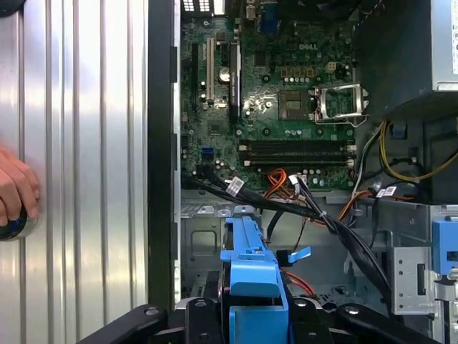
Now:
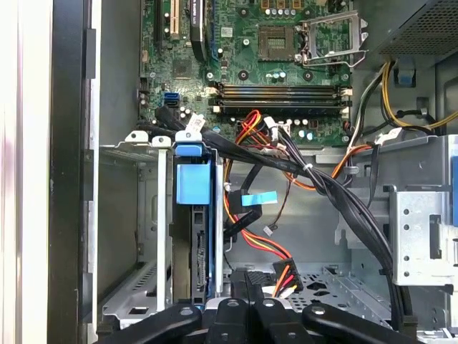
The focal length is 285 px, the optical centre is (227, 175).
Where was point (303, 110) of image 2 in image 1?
[316, 163]
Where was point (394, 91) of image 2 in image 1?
[390, 142]
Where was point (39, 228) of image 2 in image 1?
[94, 259]
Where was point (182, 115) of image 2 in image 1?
[218, 166]
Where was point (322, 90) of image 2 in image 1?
[331, 145]
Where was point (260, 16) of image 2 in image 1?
[280, 82]
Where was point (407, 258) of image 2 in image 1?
[401, 295]
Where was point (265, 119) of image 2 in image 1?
[290, 177]
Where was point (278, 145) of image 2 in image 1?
[299, 196]
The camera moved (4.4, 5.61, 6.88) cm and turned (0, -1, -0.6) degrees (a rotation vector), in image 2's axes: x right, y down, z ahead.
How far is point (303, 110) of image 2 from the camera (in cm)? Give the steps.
Match in image 1: (316, 163)
Lens distortion: small
Without the rotation = (316, 163) rotated by (0, 1, 0.6) degrees = (322, 164)
Disparity in y = 164 − 110 = 54 px
Pixels from centre = 164 − 175 = -11 px
Depth = (focal length × move down − pixels from centre × move ahead) ÷ disparity = (285 × 5.61 − (-11) × 6.88) ÷ 54 = (1598.85 − (-75.68)) ÷ 54 = 1674.53 ÷ 54 = 31.0 cm
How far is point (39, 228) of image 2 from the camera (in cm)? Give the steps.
Match in image 1: (94, 259)
Lens distortion: small
Without the rotation = (94, 259) rotated by (0, 1, 0.6) degrees = (99, 257)
Disparity in x = 99 − 39 = 60 px
Pixels from centre = 99 − 227 = -128 px
Depth = (focal length × move right − pixels from centre × move ahead) ÷ disparity = (285 × 4.4 − (-128) × 6.88) ÷ 60 = (1254 − (-880.64)) ÷ 60 = 2134.64 ÷ 60 = 35.6 cm
